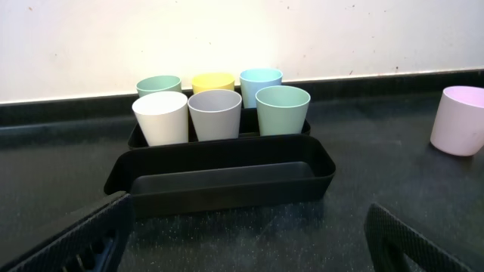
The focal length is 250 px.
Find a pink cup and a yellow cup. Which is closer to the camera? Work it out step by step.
Pink cup: at (457, 131), depth ≈ 34.0 cm
Yellow cup: at (202, 84), depth ≈ 40.6 cm
Compare the depths: 34.0 < 40.6
Closer to the camera: pink cup
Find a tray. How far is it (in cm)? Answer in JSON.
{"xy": [271, 170], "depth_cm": 33.9}
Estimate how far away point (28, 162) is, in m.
0.390
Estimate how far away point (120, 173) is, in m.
0.302
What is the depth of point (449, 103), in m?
0.334
